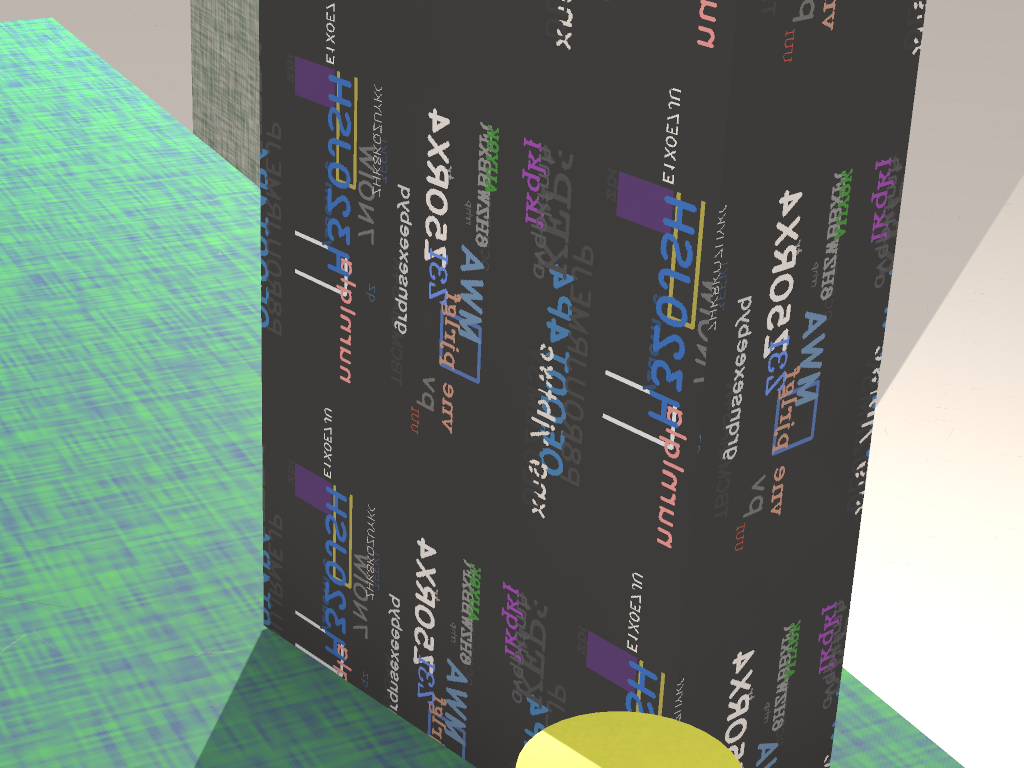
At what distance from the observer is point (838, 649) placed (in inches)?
19.02

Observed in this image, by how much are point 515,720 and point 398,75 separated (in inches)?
6.10

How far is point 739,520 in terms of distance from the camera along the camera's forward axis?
43.7 cm

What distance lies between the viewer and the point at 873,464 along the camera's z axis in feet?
8.316

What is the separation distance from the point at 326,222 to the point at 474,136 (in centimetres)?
6.2

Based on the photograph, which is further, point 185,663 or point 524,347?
point 185,663

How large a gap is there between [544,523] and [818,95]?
11.7cm

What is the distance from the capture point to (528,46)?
1.395 ft

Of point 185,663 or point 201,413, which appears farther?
point 201,413

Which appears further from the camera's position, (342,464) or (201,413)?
(201,413)

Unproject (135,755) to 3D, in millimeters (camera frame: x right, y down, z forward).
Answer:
(-93, 92, 504)

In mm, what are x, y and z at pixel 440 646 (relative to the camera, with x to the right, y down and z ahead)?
(-18, 65, 502)

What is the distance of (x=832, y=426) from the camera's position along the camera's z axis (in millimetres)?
450

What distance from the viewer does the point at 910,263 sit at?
10.524ft

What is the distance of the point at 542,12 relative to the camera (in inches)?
16.52

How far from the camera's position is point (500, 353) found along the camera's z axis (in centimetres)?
45.7

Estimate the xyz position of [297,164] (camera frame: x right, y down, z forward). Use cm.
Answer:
(-5.2, -5.3, 49.6)

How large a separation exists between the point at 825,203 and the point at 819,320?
2.7cm

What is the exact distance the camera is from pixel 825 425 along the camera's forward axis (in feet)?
1.469

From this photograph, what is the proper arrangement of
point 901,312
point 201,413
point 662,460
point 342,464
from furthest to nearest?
point 901,312
point 201,413
point 342,464
point 662,460

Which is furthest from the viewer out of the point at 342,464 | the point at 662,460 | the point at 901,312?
the point at 901,312

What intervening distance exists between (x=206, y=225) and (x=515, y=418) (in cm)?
42.6

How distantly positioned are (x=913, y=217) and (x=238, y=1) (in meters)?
1.905
